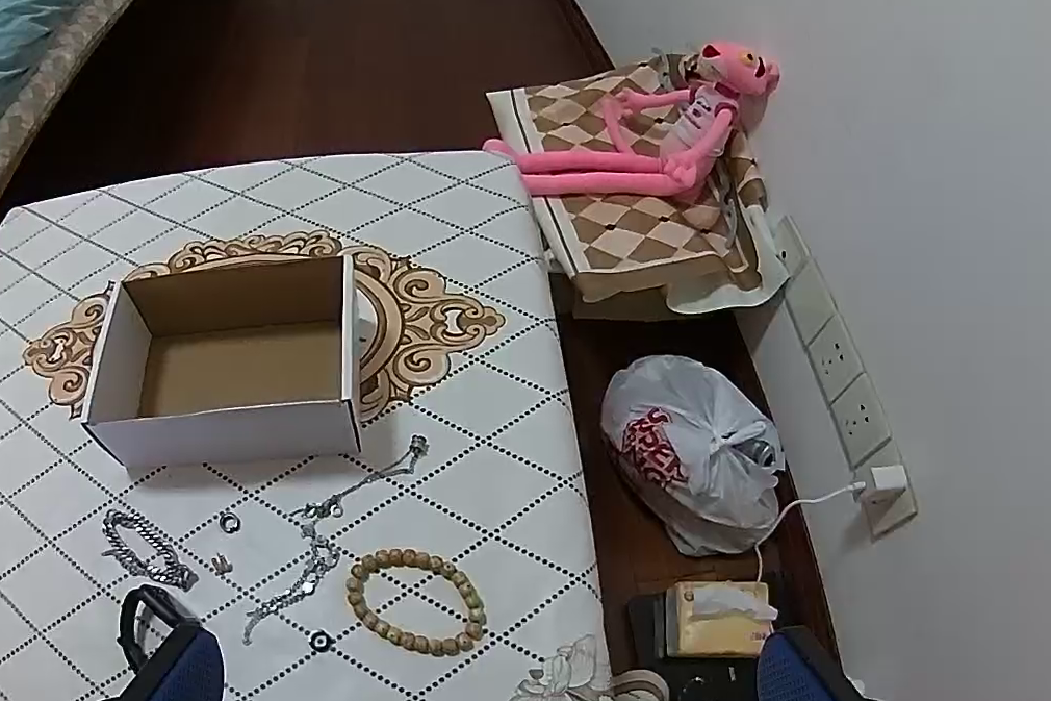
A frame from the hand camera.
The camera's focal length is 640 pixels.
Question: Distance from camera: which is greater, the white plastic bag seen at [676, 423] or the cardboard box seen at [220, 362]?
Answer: The white plastic bag.

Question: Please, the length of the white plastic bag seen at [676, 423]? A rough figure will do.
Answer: Roughly 31 centimeters.

